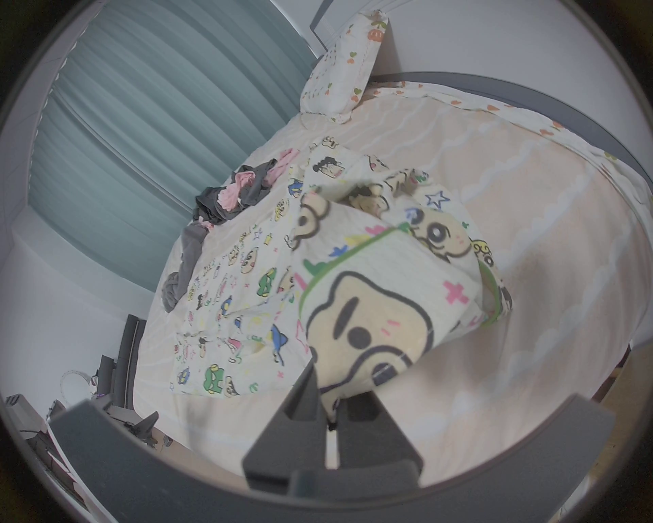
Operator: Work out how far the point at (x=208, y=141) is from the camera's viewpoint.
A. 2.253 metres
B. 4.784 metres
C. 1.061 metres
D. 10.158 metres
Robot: C. 1.061 metres
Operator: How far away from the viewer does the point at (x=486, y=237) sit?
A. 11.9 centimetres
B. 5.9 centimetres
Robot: A. 11.9 centimetres
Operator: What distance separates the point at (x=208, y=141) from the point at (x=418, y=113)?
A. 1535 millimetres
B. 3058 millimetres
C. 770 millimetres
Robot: A. 1535 millimetres
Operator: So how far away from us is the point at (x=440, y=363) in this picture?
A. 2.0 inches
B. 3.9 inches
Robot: B. 3.9 inches
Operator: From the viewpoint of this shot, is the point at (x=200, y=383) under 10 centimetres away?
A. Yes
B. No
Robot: B. No
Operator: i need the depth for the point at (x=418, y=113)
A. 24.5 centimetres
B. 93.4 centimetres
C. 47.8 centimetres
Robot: A. 24.5 centimetres
